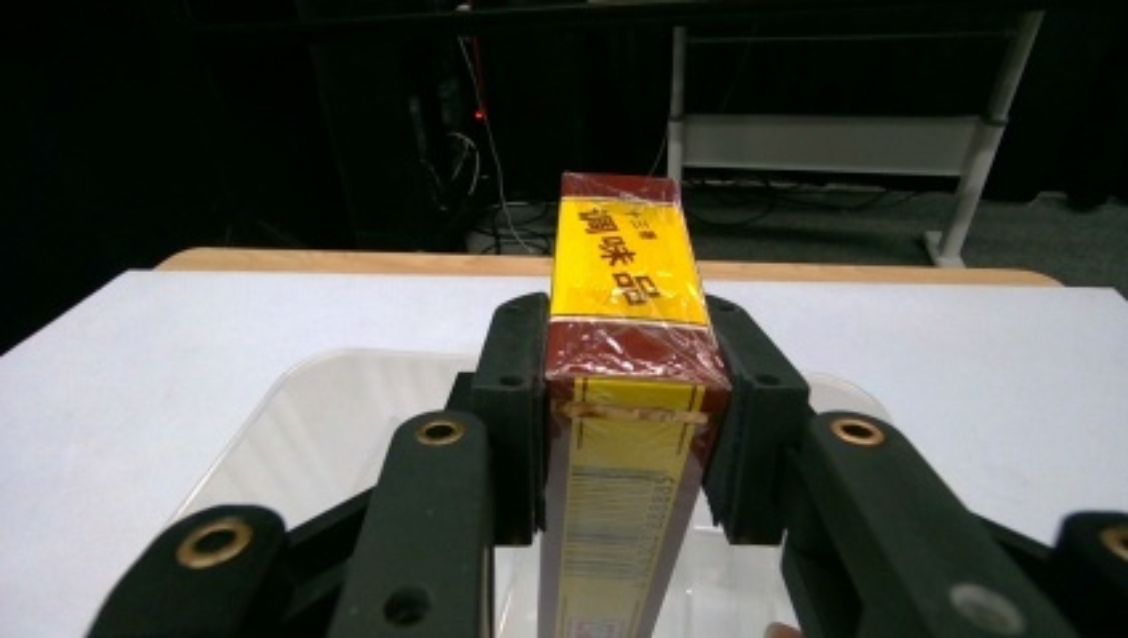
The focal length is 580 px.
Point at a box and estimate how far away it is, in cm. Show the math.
Location: (637, 378)
Edge pixels: (553, 405), (723, 410)
Apparent size = sqrt((723 - 553)**2 + (410 - 405)**2) = 170 px
Real size ~ 2.3 cm
Depth = focal length * real size / apparent size = 580 * 2.3 / 170 = 7.8 cm
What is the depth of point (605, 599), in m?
0.110
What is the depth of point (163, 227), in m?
1.181
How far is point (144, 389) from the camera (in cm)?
39.0
